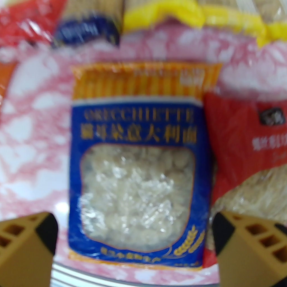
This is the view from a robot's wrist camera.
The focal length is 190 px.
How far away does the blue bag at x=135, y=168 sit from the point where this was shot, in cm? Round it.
19 centimetres
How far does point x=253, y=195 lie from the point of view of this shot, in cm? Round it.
17 centimetres
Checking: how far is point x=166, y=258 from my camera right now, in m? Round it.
0.19 metres
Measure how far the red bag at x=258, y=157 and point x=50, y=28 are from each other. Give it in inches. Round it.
10 inches
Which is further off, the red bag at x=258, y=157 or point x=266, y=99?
Point x=266, y=99
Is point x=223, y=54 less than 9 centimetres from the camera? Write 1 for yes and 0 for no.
0
